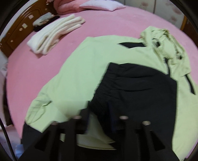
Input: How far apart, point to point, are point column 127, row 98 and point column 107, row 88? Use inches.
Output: 1.9
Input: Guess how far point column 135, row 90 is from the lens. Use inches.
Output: 6.2
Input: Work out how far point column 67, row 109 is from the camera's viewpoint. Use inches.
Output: 6.2
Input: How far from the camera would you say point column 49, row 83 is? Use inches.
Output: 7.6
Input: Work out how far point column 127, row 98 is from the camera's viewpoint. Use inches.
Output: 6.1
